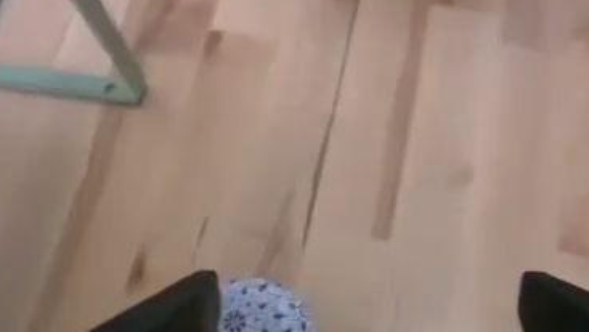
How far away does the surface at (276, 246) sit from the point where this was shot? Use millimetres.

284 millimetres

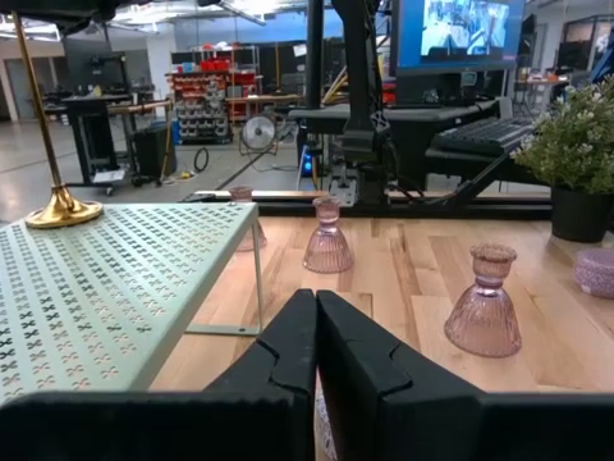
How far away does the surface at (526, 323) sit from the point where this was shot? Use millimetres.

443 millimetres

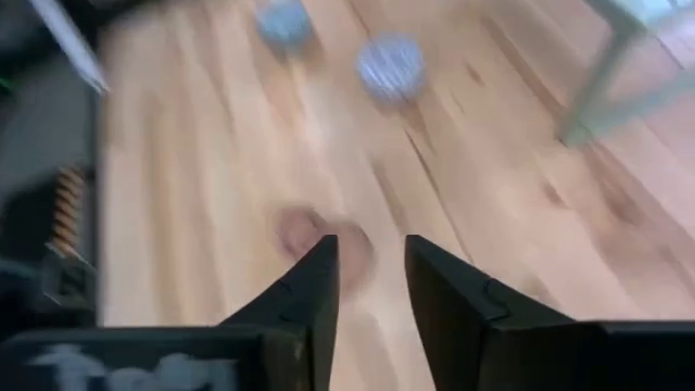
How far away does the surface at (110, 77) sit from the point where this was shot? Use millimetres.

526 millimetres

